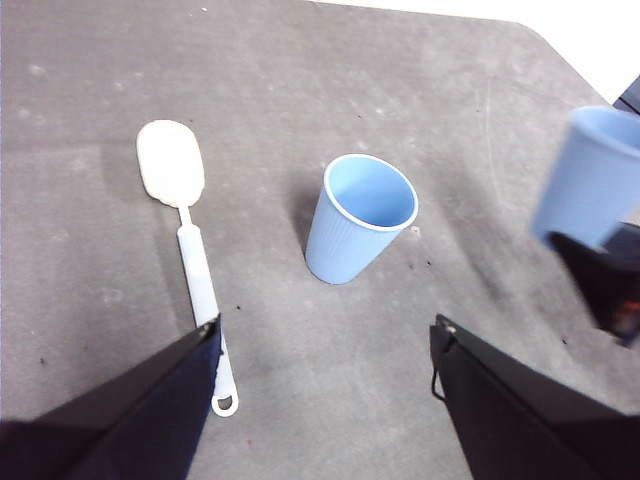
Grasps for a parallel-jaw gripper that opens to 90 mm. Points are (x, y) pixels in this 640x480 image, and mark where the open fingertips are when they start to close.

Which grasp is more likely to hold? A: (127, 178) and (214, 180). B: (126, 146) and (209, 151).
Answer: A

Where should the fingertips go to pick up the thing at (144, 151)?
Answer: [[164, 229], [204, 226]]

